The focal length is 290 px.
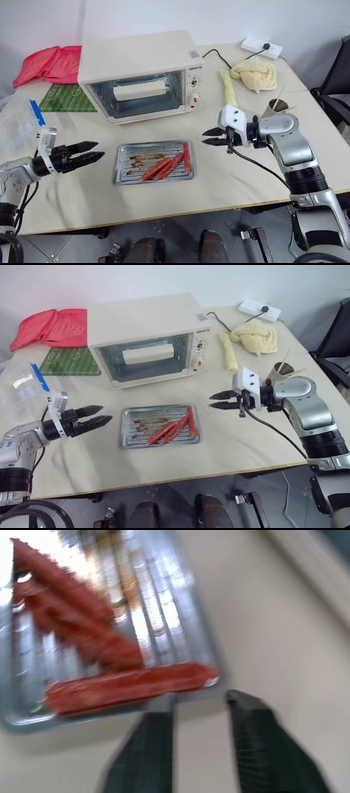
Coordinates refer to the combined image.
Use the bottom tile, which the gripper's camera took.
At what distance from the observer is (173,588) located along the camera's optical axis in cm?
23.7

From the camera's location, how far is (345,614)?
0.220 m

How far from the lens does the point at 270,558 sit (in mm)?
291

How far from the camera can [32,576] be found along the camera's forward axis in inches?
8.23

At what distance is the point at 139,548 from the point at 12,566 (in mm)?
97

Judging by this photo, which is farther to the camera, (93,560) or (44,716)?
(93,560)

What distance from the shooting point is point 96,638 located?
0.628 ft

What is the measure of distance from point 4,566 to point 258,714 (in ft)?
0.695

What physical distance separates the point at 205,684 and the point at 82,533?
0.170 m

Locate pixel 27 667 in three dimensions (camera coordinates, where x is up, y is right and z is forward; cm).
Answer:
(-0.4, -9.2, 18.5)

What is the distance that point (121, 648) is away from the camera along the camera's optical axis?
19.0 centimetres

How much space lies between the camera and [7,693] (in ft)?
0.559

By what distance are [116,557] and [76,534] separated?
4.0 centimetres

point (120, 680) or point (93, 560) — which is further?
point (93, 560)

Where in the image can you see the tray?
(178, 610)

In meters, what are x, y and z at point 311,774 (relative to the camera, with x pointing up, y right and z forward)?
(-0.025, 0.030, 0.060)

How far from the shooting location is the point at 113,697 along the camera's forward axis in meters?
0.169

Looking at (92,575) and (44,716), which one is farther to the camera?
(92,575)
